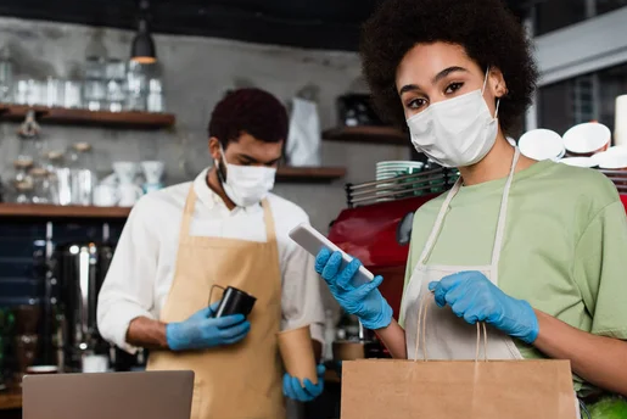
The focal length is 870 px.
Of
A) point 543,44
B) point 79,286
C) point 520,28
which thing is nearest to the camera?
point 520,28

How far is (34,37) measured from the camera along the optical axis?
465 cm

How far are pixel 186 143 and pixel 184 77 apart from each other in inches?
15.2

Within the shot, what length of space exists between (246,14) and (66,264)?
1676 millimetres

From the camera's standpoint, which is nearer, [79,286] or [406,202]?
[406,202]

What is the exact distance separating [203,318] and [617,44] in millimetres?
2791

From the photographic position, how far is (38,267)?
14.6 feet

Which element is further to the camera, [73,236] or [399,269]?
[73,236]

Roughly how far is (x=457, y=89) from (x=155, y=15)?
343cm

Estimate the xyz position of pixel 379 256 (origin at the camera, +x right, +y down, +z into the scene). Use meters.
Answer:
(0.15, 0.11, 2.05)

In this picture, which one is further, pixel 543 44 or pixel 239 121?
pixel 543 44

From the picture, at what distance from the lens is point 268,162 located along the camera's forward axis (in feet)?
8.98

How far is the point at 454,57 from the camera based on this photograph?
5.16 feet

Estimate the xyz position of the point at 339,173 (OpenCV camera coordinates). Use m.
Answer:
(0.15, -0.21, 4.99)

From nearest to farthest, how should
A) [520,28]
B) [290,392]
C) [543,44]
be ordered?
[520,28], [290,392], [543,44]

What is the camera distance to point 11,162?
4555 millimetres

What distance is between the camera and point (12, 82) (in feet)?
14.9

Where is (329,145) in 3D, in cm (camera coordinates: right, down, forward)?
(10, -39, 527)

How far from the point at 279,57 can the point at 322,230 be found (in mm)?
1067

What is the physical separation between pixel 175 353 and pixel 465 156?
4.35 ft

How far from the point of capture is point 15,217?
4.35m

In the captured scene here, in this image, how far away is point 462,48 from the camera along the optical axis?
1581mm

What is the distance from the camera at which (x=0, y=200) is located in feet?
14.1
